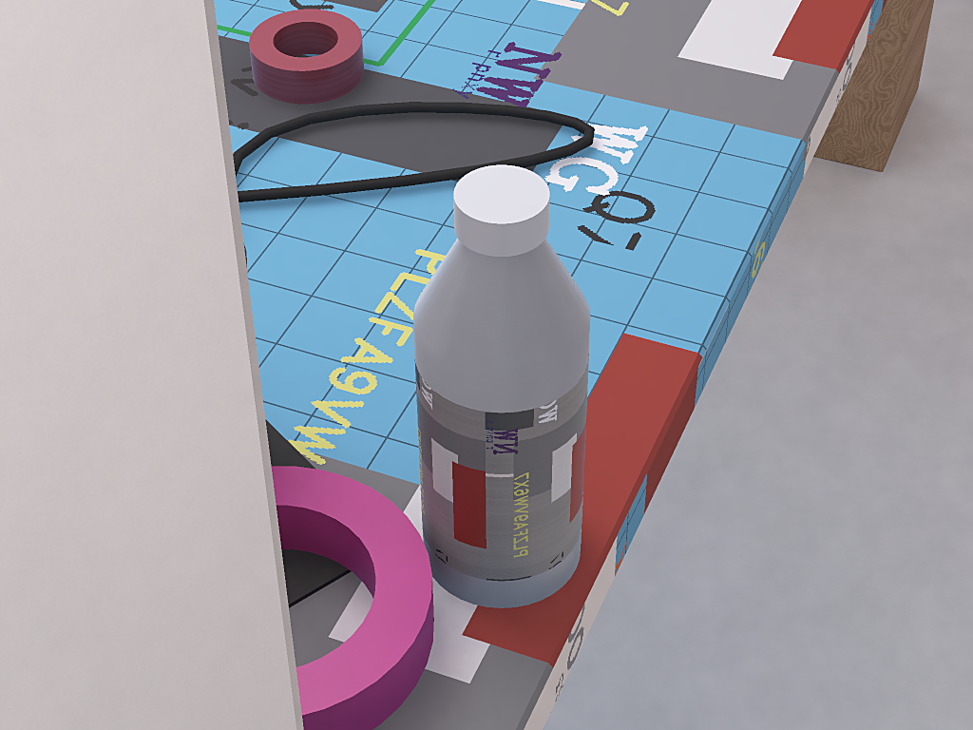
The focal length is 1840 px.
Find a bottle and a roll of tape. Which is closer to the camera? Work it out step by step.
Bottle: at (502, 398), depth ≈ 59.2 cm
Roll of tape: at (307, 72), depth ≈ 88.4 cm
Comparison: 59.2 < 88.4
Answer: bottle
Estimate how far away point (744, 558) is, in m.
1.688
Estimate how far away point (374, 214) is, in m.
0.832
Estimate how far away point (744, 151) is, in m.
0.865
